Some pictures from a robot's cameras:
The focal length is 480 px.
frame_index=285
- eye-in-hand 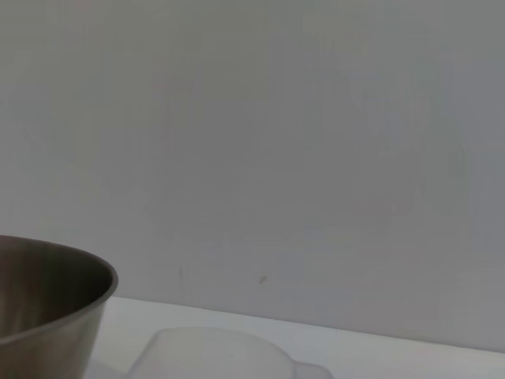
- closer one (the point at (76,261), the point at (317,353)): point at (76,261)
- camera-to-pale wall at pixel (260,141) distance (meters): 0.449
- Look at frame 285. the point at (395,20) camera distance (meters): 0.413
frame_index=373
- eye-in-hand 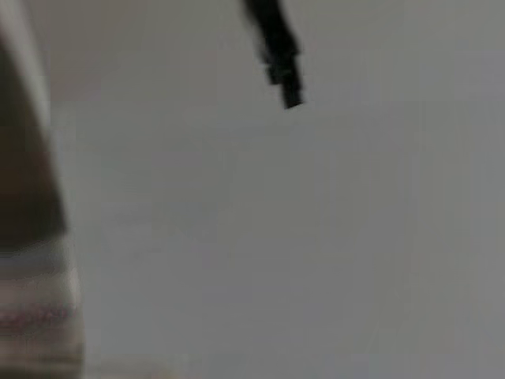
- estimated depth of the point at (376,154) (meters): 0.426
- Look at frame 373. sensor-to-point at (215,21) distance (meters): 0.379
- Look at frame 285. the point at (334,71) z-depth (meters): 0.427
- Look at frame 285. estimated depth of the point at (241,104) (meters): 0.446
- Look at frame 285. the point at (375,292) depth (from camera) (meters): 0.456
